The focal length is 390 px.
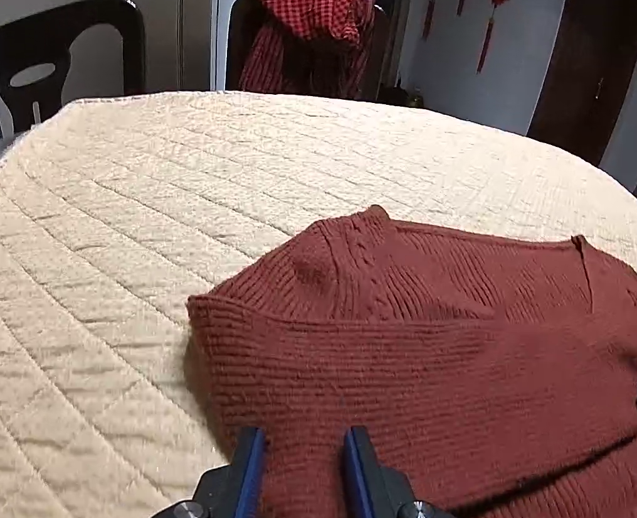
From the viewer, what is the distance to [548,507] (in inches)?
4.08

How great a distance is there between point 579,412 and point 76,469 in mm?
210

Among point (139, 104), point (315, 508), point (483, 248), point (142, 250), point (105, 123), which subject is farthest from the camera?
point (139, 104)

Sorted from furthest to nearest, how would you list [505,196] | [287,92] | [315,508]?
[287,92] → [505,196] → [315,508]

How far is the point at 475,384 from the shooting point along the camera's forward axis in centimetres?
14.2

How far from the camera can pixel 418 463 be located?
112 mm

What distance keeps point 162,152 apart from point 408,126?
280 millimetres

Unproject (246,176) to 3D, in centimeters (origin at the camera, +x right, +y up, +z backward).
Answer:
(-5.3, 6.2, -28.0)

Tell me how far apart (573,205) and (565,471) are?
1.128ft

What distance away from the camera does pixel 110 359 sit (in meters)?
0.142

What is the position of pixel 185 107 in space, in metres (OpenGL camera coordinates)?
(-0.150, 0.183, -0.412)

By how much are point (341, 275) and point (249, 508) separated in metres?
0.120

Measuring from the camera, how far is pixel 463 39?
228.3 centimetres

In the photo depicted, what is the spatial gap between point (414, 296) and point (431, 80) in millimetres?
3069

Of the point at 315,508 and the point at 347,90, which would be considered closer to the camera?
the point at 315,508

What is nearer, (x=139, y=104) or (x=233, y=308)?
(x=233, y=308)

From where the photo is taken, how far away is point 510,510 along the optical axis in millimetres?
103

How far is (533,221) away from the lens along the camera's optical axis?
300 mm

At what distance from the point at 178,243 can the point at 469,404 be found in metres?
0.170

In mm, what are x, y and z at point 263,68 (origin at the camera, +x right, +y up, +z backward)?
(-124, 468, -853)

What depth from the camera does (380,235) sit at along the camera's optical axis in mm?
218

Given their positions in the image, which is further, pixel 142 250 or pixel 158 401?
pixel 142 250

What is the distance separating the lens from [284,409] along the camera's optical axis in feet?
0.394
